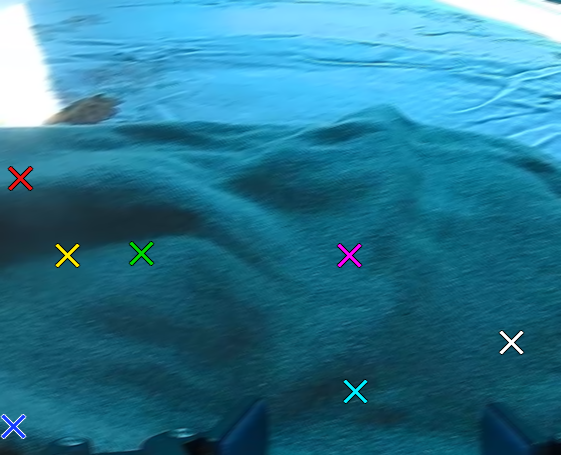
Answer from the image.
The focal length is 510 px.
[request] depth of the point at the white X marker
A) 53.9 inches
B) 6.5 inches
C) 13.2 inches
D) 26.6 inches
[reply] B
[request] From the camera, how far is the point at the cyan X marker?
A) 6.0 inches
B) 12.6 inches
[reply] A
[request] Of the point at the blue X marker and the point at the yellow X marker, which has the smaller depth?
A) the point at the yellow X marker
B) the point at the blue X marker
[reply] B
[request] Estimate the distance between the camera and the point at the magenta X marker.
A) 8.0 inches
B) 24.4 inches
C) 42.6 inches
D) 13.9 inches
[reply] A
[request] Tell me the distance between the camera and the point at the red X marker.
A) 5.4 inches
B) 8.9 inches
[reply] B
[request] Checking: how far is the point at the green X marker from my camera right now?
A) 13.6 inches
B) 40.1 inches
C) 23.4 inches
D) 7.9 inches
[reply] D
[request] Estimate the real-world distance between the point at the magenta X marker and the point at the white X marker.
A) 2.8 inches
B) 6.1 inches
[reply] A
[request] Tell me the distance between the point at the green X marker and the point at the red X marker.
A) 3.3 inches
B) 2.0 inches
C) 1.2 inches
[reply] A
